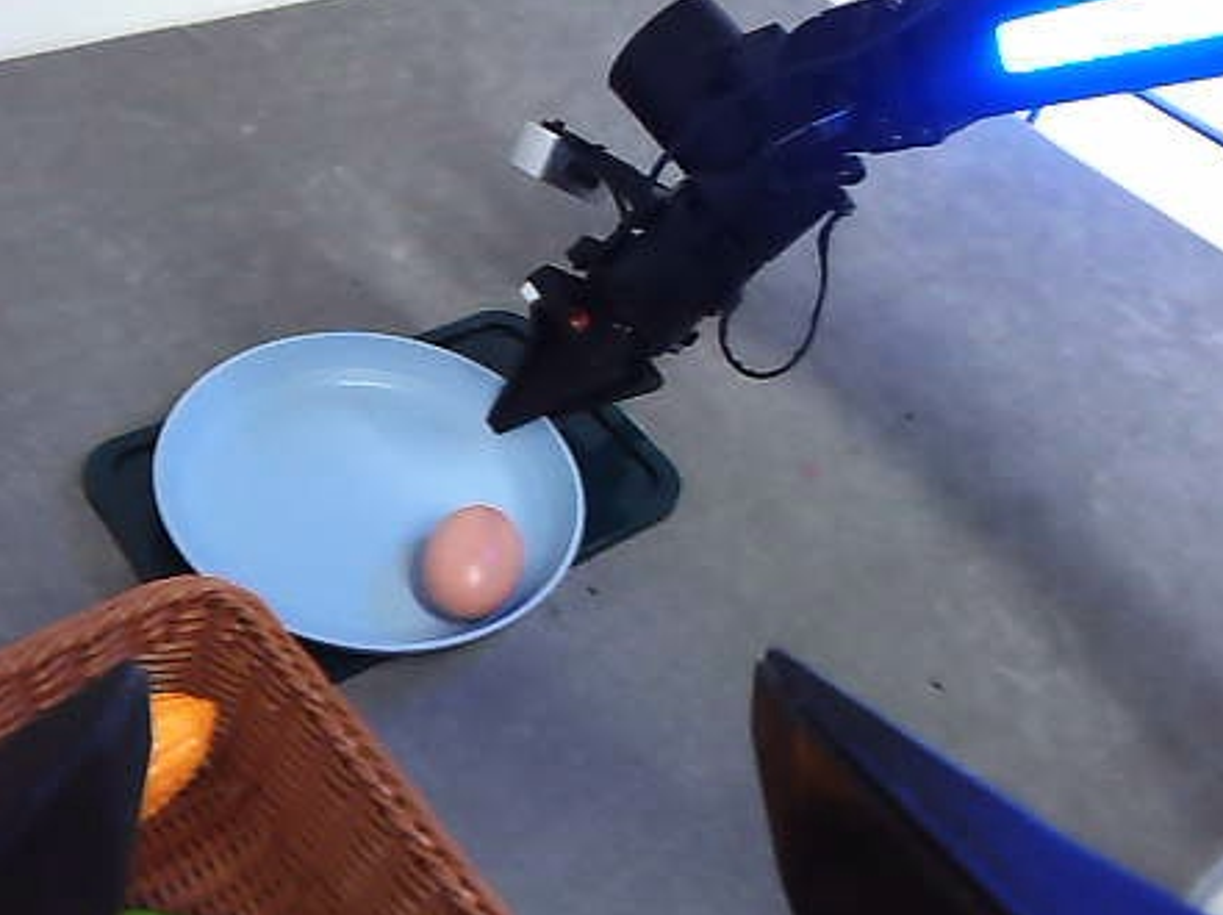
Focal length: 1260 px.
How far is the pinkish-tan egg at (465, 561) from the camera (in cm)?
58.1
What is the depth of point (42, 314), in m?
0.678
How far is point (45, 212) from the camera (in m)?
0.741
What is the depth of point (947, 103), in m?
0.463
